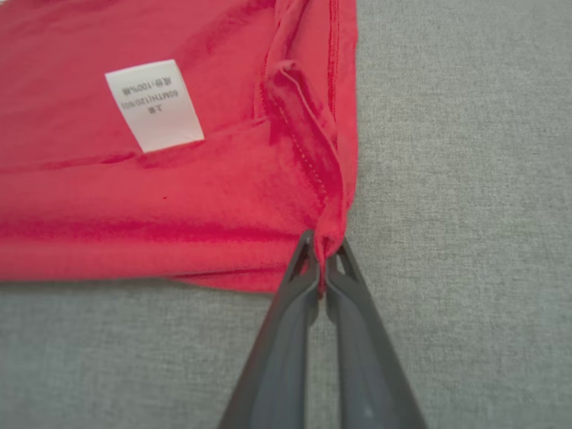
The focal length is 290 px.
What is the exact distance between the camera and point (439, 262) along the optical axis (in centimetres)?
11.2

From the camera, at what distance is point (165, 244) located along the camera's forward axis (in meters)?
0.127

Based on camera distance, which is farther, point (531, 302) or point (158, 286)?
point (158, 286)

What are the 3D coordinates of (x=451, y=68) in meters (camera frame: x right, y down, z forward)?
(0.092, -0.082, 0.156)

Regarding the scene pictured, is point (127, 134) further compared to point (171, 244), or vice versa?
point (127, 134)

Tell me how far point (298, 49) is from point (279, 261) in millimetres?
123

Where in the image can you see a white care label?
(154,105)

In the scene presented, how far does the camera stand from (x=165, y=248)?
0.414ft

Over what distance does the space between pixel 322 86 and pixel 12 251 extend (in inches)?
6.34

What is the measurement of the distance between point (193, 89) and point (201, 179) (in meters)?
0.063

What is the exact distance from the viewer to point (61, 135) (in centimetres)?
16.4

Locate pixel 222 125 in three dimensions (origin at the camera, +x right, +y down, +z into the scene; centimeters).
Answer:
(-3.2, -4.5, 15.4)

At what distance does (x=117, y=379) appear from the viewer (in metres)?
0.118

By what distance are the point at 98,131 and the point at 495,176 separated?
198mm

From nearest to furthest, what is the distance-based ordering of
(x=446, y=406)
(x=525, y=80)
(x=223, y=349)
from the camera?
(x=446, y=406), (x=223, y=349), (x=525, y=80)

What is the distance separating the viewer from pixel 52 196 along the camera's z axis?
13.9cm

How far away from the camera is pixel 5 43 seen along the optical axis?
0.205 m

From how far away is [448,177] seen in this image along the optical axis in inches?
4.95
